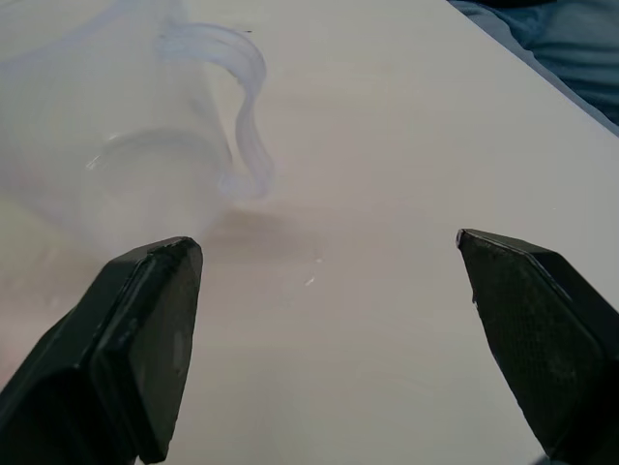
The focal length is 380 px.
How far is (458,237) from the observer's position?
10.2 cm

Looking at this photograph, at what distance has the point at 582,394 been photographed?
2.30 inches

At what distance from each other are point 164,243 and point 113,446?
0.140ft

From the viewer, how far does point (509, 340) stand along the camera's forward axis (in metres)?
0.076

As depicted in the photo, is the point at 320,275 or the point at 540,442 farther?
the point at 320,275

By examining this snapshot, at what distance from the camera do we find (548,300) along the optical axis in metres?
0.065

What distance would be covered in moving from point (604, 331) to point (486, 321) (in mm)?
30

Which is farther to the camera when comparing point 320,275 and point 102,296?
point 320,275

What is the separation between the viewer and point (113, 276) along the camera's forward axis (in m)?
0.067

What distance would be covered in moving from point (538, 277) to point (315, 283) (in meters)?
0.101

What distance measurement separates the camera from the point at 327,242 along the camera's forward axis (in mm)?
175

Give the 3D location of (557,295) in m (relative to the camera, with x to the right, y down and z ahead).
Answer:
(0.042, 0.011, 0.064)

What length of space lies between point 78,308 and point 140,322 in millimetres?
10

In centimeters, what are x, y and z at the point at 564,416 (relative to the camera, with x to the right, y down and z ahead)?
(4.3, 3.1, 6.3)

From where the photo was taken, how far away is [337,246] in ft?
0.570

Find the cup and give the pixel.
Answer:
(145, 145)

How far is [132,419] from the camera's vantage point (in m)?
0.061
